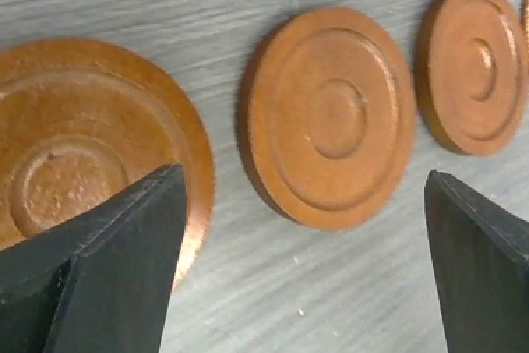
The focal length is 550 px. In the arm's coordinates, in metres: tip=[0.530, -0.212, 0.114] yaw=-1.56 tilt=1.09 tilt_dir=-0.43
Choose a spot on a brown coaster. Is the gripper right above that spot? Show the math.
Brown coaster: at (46, 127)
Where the gripper would land: (159, 164)
Offset right in the image: about -0.045 m
Offset up in the image: about 0.014 m
Image right, in the arm's axes = (cos(yaw), sin(yaw)) = (cos(-1.56), sin(-1.56)) = (0.011, -1.000)
Image up, in the arm's axes = (-sin(yaw), cos(yaw)) = (1.000, 0.011)
Move = offset right * image right + offset up * image up = -0.045 * (0.011, -1.000) + 0.014 * (1.000, 0.011) = (0.014, 0.045) m
New position = tip + move = (0.530, -0.212) + (0.014, 0.045) = (0.544, -0.167) m
Distance to move = sqrt(0.014^2 + 0.045^2) = 0.047 m
Lined up (within 0.02 m)? 0.047 >= 0.02, so no
